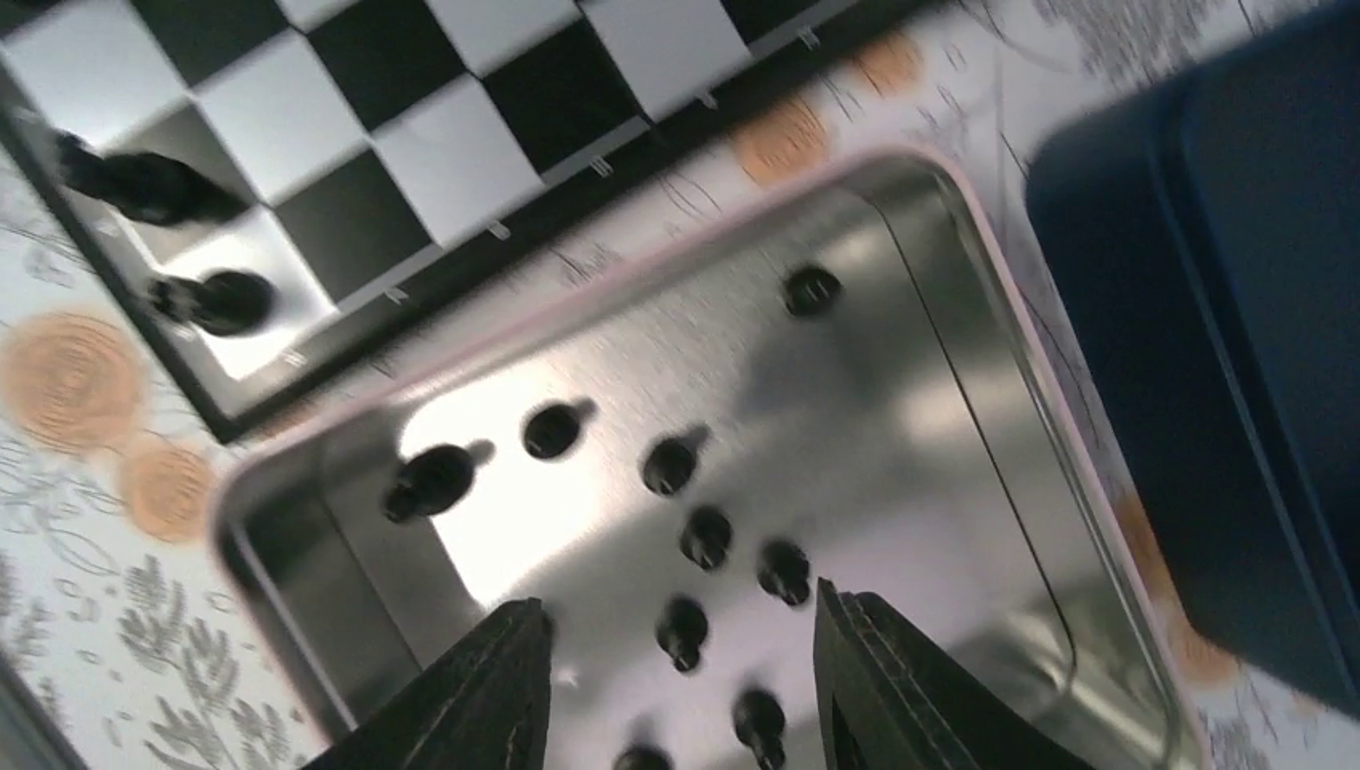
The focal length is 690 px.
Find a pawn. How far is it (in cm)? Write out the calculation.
Pixel: (223, 303)
Edge pixels: (210, 275), (210, 334)
Span in pixels = 334 − 275 = 59 px
Real span ≈ 1.5 cm
Depth = focal length × real span / span in pixels = 690 × 1.5 / 59 = 17.5 cm
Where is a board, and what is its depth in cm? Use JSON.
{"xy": [412, 132], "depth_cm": 17.6}
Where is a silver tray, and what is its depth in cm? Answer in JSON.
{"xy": [876, 421], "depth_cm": 20.6}
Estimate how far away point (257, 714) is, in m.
0.204
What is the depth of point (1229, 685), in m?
0.227
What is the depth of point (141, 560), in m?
0.198
